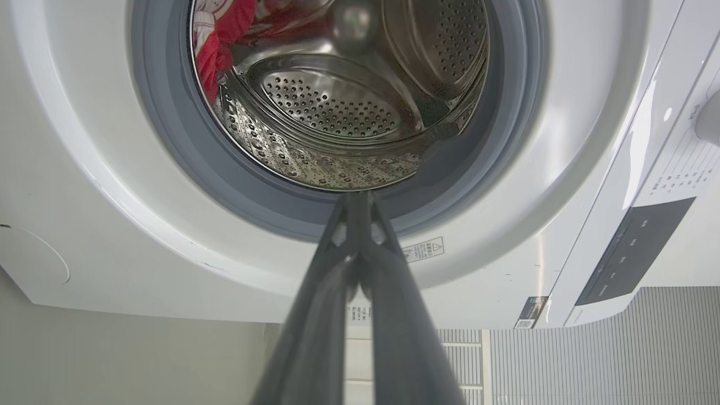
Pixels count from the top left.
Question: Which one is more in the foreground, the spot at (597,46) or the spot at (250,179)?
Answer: spot at (597,46)

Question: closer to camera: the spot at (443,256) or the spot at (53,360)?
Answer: spot at (443,256)

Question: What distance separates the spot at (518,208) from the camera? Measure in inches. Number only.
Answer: 13.7

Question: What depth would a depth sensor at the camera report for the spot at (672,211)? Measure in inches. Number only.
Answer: 13.6

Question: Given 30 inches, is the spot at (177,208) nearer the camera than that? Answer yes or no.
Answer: Yes.

